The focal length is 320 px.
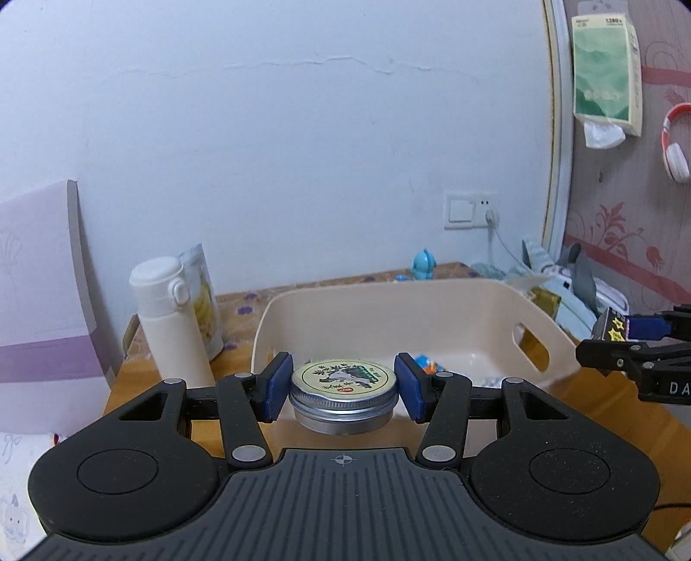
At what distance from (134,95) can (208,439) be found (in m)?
0.569

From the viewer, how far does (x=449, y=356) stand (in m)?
0.417

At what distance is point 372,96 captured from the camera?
554 mm

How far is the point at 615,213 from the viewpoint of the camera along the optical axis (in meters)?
0.596

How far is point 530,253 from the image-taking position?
2.636 feet

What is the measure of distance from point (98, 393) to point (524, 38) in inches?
51.94

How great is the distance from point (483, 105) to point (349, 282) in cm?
52.3

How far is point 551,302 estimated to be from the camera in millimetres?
432

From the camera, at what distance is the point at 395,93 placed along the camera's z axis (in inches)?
22.20

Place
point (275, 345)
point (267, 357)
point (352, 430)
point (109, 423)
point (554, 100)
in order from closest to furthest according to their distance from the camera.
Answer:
point (109, 423)
point (352, 430)
point (267, 357)
point (275, 345)
point (554, 100)

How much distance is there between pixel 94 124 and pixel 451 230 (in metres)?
0.803

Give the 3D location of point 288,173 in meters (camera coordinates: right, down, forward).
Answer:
(-0.104, -0.203, 0.570)

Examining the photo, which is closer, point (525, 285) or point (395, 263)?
point (525, 285)

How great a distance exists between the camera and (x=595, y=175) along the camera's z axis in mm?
629

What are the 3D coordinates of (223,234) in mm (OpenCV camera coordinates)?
(-227, -91, 576)

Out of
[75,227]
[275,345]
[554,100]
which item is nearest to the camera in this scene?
[275,345]

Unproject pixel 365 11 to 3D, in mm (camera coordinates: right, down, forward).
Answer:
(43, -541, 471)

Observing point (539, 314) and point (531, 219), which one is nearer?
point (539, 314)

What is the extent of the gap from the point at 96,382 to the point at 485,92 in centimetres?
105.5

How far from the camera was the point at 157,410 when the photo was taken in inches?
3.20

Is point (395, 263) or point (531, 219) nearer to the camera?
point (395, 263)

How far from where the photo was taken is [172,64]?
0.415m

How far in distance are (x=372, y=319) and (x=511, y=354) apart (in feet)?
0.593
